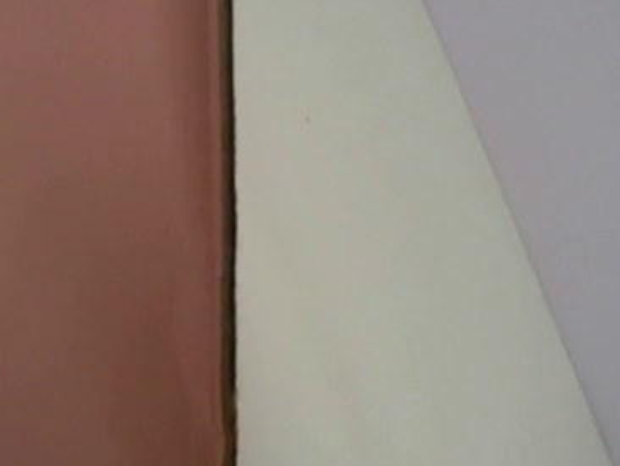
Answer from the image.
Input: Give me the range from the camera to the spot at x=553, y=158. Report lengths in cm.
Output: 50.2
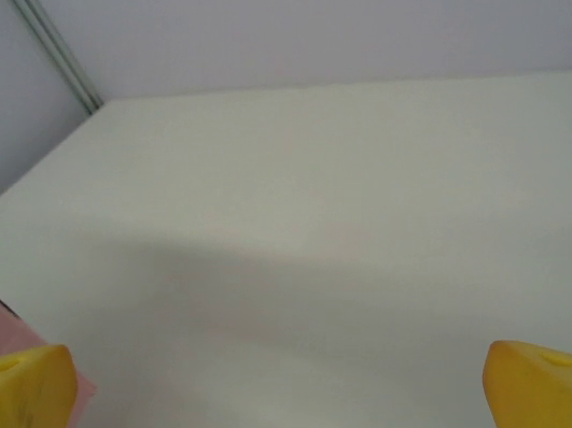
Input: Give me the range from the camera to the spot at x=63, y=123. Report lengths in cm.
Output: 83.5
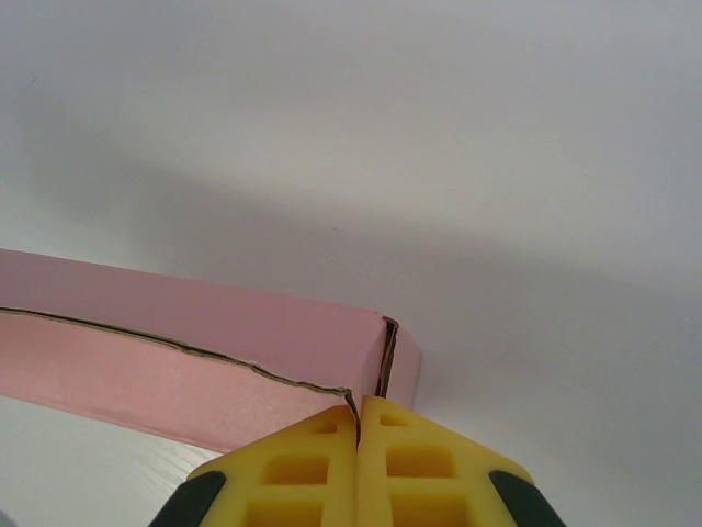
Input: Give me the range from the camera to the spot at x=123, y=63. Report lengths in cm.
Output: 31.8
